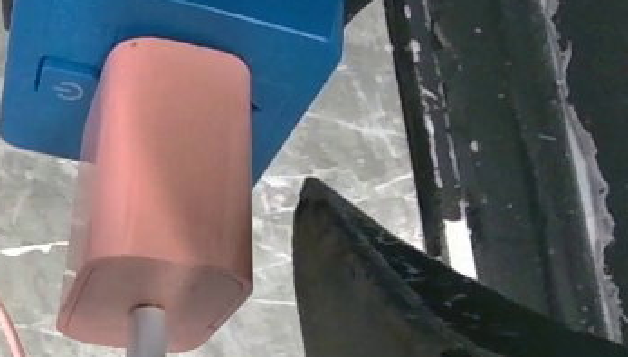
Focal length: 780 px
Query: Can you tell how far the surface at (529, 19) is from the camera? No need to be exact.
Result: 0.38 metres
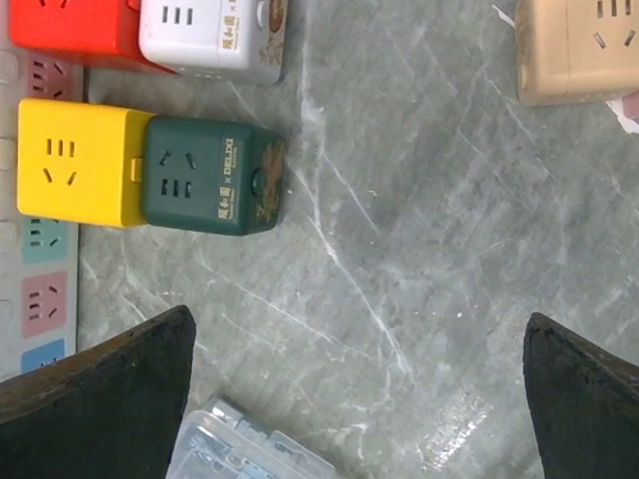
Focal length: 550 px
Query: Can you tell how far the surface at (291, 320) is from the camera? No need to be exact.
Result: 0.35 metres
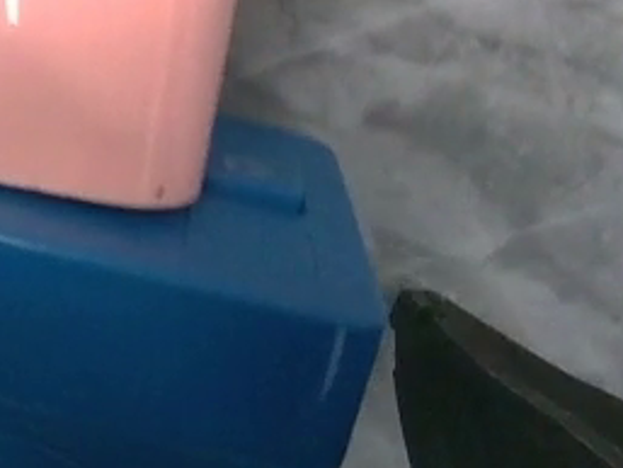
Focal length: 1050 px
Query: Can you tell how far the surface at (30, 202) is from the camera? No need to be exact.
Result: 0.09 metres
